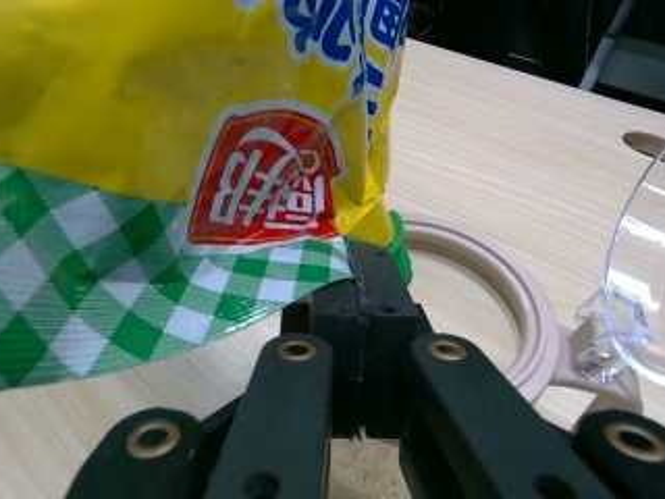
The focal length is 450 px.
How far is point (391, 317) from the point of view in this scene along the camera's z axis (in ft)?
0.263

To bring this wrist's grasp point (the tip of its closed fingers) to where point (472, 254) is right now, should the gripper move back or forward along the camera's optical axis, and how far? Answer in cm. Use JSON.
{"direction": "forward", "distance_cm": 4.4}

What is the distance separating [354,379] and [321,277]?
2.2 centimetres

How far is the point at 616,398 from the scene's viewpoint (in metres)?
0.127

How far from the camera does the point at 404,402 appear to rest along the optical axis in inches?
3.11

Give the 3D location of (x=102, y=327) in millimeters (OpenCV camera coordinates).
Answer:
(-39, 13, 74)

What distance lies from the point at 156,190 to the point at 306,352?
4.8 centimetres

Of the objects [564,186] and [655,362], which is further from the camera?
[564,186]

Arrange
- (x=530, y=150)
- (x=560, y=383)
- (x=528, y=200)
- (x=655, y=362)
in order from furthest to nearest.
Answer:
(x=530, y=150) → (x=528, y=200) → (x=560, y=383) → (x=655, y=362)

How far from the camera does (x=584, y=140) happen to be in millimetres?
421

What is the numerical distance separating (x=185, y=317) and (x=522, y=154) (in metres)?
0.372

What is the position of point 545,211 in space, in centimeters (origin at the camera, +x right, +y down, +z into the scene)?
(15.4, -2.8, 33.5)

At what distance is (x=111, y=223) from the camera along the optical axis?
0.074 m

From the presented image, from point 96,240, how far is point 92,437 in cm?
15.3

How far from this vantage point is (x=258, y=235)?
0.099 meters

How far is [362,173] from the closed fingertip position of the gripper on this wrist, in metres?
0.029

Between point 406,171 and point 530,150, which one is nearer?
point 406,171

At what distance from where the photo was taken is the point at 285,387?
0.209ft

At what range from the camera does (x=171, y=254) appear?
3.33 inches

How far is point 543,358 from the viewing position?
0.411ft

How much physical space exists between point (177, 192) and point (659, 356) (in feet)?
0.372

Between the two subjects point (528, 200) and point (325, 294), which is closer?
point (325, 294)

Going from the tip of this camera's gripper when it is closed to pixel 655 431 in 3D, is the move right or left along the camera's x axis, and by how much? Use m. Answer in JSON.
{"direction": "right", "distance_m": 0.039}

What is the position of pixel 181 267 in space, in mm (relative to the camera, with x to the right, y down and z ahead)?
(-30, 3, 87)

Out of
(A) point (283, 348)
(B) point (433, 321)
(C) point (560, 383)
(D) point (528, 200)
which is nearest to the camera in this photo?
(A) point (283, 348)

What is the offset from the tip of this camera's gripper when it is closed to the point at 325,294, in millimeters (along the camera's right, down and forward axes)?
(-4, 2, -24)

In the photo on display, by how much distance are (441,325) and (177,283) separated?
0.187 m
